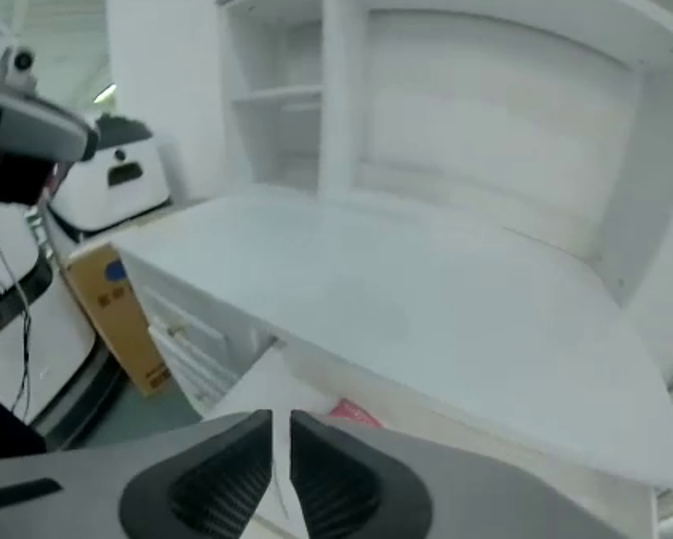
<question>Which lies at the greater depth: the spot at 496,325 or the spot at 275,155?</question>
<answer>spot at 275,155</answer>
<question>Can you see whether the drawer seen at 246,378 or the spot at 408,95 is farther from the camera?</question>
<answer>spot at 408,95</answer>
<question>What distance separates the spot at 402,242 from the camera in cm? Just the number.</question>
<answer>43</answer>
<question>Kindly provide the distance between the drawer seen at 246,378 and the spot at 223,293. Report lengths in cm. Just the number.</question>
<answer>10</answer>
